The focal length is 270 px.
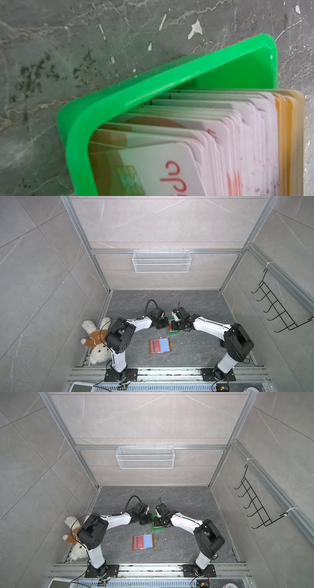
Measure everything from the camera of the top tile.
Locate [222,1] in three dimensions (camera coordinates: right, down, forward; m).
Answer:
(0.037, -0.050, 0.150)

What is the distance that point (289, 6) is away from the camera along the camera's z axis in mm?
196

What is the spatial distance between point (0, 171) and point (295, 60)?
0.696ft

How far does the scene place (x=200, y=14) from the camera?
14.1cm

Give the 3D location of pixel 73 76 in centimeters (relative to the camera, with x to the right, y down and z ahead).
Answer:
(-3.2, -0.8, 10.4)

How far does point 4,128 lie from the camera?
0.092 meters

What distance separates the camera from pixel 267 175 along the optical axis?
105mm

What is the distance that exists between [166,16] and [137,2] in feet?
0.058

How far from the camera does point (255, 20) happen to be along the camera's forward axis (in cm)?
17.2

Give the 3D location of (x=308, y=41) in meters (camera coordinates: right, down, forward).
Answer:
(0.126, -0.044, 0.224)

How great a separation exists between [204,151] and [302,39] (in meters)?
0.181

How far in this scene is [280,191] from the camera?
113 millimetres

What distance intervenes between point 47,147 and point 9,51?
0.035m

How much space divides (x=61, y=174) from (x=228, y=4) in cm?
12.1

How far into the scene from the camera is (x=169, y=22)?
129mm

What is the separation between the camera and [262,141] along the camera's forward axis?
99 millimetres

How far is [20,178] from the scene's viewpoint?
9.8 cm
